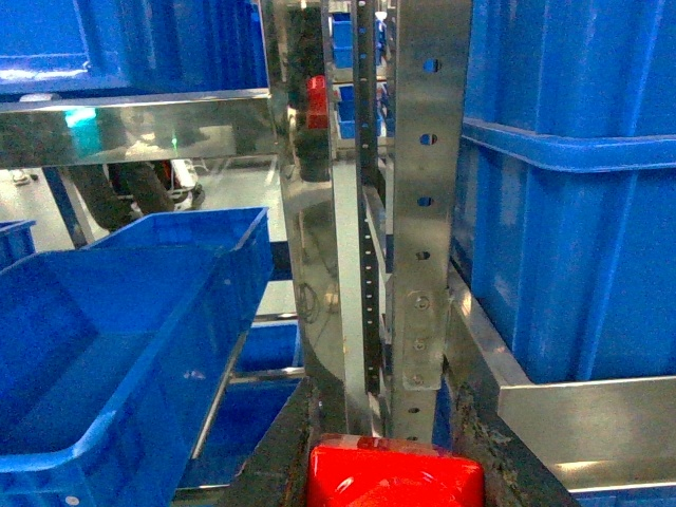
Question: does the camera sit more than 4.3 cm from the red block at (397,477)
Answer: yes

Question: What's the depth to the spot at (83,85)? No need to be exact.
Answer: 31 cm

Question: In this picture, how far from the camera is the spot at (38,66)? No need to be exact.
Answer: 30 cm

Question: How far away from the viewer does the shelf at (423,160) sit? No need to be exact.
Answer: 32 cm

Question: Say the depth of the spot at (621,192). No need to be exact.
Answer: 23 cm

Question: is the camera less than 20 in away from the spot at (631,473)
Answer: yes

